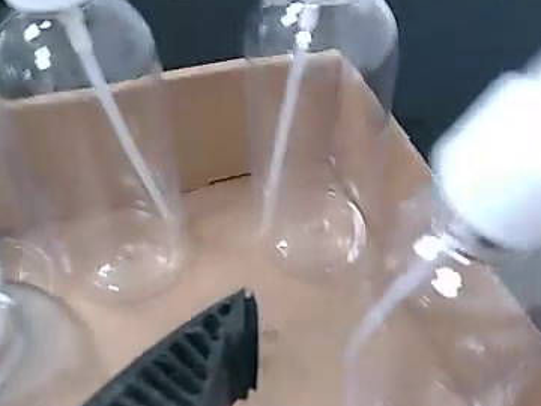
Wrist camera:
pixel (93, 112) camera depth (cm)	18.3
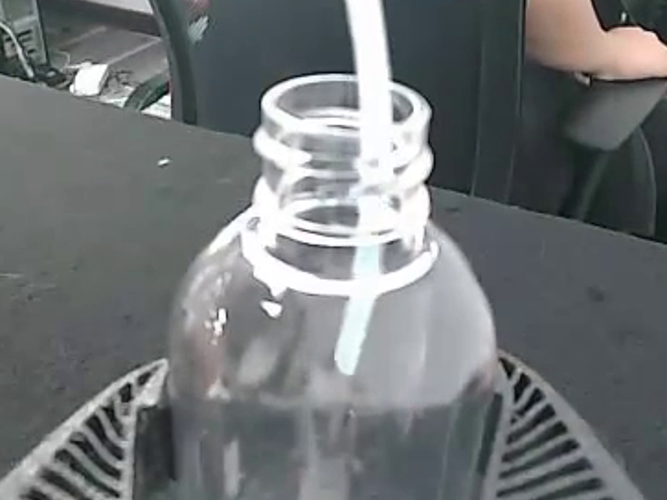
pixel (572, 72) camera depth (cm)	85.1
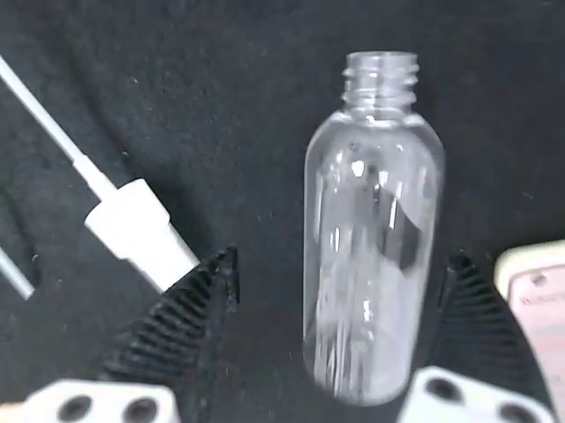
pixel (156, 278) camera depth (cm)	14.8
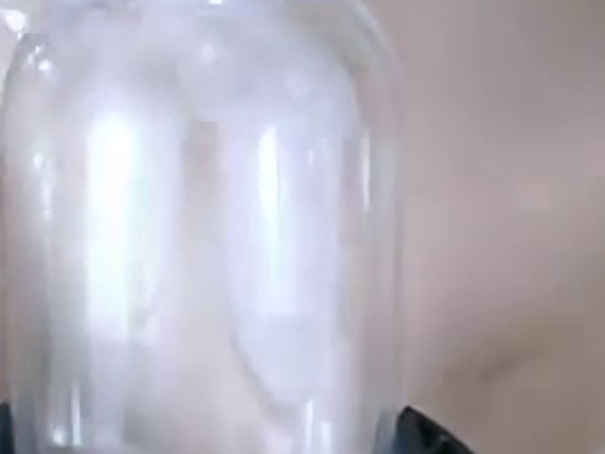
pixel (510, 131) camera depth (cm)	18.0
